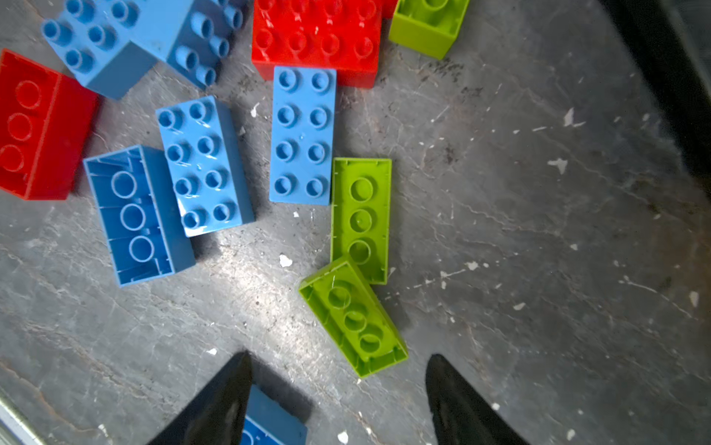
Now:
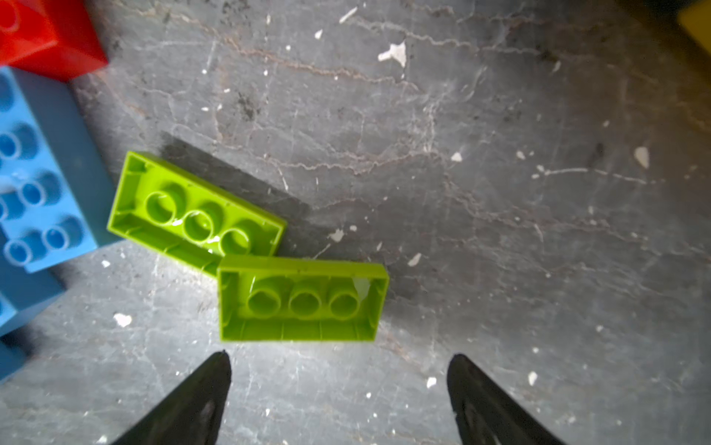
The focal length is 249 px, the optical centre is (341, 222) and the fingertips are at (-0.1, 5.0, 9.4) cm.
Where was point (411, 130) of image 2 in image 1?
[551, 216]
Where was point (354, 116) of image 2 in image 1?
[518, 191]
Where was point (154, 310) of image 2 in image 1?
[313, 264]
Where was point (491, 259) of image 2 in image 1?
[572, 328]
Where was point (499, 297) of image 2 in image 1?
[568, 359]
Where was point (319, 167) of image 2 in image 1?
[480, 214]
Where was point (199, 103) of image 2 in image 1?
[419, 138]
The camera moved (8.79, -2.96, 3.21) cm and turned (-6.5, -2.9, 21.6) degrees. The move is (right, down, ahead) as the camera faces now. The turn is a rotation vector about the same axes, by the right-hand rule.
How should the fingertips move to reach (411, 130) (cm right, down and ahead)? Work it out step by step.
In image 1: (551, 216)
Lens distortion: small
With the camera's turn undone = (551, 216) rotated by (6.5, 2.9, -21.6) degrees = (556, 102)
Parallax in x = 556 - 411 = 145 px
Pixels from centre = 556 - 341 = 215 px
Depth = (focal length · move right - pixels from centre · move ahead) / parallax = (249 · 8.79 - 215 · 3.21) / 145 = (2188.71 - 690.15) / 145 = 1498.56 / 145 = 10.3 cm
Right of the camera ≈ 2.9 cm
Down from the camera ≈ -3.6 cm
From the fingertips = (right, down, depth) - fingertips = (2.9, -3.6, 10.3) - (-0.1, 5.0, 9.4) = (3.0, -8.6, 0.9) cm
Between the fingers? no
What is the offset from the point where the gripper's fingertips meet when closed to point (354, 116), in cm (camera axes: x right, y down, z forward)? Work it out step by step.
In image 1: (518, 191)
Lens distortion: small
With the camera's turn undone = (518, 191) rotated by (6.5, 2.9, -21.6) degrees = (513, 90)
Parallax in x = 513 - 354 = 159 px
Pixels from centre = 513 - 341 = 172 px
Depth = (focal length · move right - pixels from centre · move ahead) / parallax = (249 · 8.79 - 172 · 3.21) / 159 = (2188.71 - 552.12) / 159 = 1636.59 / 159 = 10.3 cm
Right of the camera ≈ 0.6 cm
Down from the camera ≈ -4.1 cm
From the fingertips = (right, down, depth) - fingertips = (0.6, -4.1, 10.3) - (-0.1, 5.0, 9.4) = (0.7, -9.1, 0.9) cm
Between the fingers? no
